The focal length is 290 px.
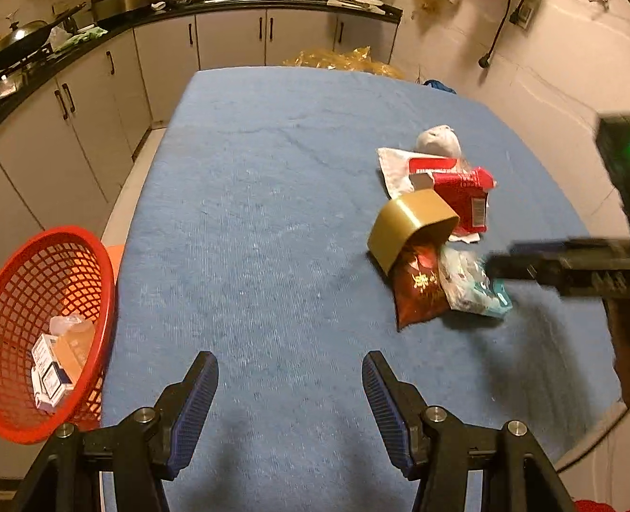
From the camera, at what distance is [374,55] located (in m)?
1.38

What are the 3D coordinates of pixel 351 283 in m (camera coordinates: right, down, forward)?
(0.029, 0.021, 0.225)

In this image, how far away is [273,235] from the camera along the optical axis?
242 mm

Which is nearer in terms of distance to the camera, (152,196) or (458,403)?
(458,403)

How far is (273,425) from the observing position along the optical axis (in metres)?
0.16

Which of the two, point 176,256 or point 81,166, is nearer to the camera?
point 176,256

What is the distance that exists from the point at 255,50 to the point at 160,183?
4.832 ft

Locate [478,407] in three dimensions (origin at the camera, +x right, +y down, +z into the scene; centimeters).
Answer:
(13.0, 11.2, 17.6)

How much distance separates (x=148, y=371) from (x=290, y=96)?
1.379 ft

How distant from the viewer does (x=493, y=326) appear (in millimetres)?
221

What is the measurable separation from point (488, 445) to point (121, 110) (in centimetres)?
164.4

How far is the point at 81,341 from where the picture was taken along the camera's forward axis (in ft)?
0.69

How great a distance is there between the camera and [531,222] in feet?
1.07

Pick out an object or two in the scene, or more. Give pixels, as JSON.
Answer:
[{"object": "red basket", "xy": [41, 330]}]

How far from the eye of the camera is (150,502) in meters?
0.04

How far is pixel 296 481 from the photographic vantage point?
136mm

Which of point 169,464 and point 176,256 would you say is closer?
point 169,464

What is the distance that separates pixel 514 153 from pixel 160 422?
25.49 inches
